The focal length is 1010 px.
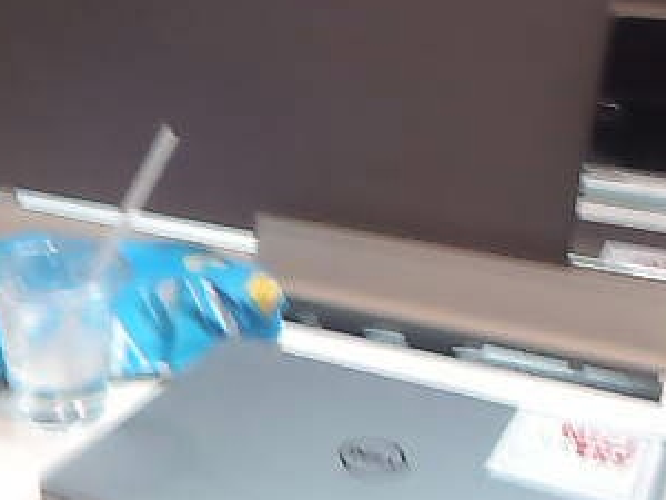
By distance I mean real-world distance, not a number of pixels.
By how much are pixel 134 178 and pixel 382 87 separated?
29.0 centimetres

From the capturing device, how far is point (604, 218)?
2.717 ft

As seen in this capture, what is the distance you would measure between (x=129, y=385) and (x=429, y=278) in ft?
0.917

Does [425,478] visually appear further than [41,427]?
No

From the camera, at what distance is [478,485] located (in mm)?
582

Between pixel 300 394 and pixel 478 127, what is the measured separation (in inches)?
11.76

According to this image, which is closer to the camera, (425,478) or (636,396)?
(425,478)

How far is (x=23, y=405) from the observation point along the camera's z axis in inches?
25.80

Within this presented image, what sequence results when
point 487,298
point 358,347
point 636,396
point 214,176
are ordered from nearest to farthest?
point 636,396, point 358,347, point 487,298, point 214,176

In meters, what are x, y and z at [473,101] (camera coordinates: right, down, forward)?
(0.116, -0.122, 0.841)

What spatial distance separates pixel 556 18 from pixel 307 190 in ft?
0.889

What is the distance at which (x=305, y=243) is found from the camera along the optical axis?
0.899m

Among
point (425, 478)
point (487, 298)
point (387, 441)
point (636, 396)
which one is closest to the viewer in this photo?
point (425, 478)

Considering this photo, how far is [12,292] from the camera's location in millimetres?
611

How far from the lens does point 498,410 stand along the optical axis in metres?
0.667

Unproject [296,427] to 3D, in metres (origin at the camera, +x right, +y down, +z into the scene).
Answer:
(-0.023, 0.112, 0.632)

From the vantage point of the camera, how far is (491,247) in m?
0.877

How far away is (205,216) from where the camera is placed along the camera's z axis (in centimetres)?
99.5

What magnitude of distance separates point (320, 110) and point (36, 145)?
33.4 centimetres

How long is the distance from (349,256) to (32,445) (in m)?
0.345

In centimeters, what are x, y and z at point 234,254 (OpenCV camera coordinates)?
(-9.2, 0.4, 93.5)

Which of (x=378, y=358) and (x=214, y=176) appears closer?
(x=378, y=358)

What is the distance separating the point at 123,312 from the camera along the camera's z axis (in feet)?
2.512
